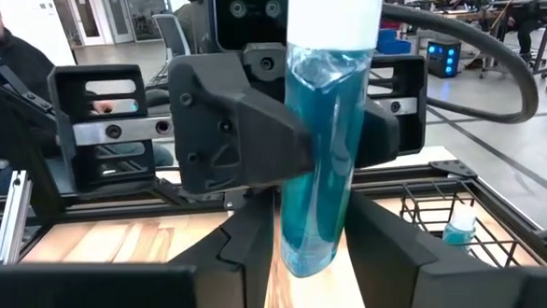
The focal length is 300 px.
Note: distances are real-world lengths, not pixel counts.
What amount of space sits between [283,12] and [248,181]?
0.342 ft

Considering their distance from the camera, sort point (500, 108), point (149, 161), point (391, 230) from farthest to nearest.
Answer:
point (500, 108) → point (149, 161) → point (391, 230)

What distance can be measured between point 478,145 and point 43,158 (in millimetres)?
3008

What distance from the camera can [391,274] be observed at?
0.067 meters

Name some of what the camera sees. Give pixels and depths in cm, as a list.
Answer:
- small blue bottle [459,226]: 32.1 cm

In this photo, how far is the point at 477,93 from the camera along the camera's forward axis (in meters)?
3.615

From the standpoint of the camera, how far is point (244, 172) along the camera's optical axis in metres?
0.098

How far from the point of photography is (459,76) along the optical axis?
173.68 inches

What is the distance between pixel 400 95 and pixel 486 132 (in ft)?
10.793

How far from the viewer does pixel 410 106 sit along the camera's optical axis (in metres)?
0.163

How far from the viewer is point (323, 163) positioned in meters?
0.077

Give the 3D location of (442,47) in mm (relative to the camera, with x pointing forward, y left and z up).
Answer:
(4350, -2510, 1584)

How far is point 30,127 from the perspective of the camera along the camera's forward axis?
45.6cm

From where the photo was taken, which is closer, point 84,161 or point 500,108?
point 84,161

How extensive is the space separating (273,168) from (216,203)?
0.456 metres

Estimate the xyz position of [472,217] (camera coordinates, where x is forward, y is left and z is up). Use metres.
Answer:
(0.319, -0.215, -0.069)

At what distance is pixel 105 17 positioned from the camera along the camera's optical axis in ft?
15.324

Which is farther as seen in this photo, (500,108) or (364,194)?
(500,108)
